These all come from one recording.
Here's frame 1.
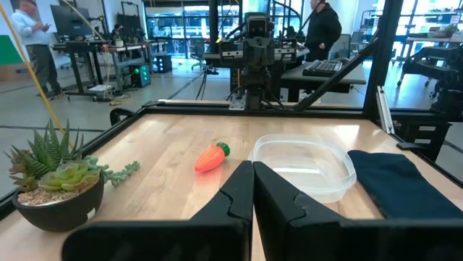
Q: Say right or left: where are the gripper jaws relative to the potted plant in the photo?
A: right
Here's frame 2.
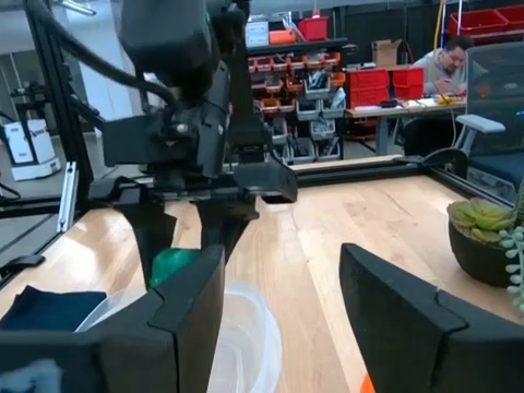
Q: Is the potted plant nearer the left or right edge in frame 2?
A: right
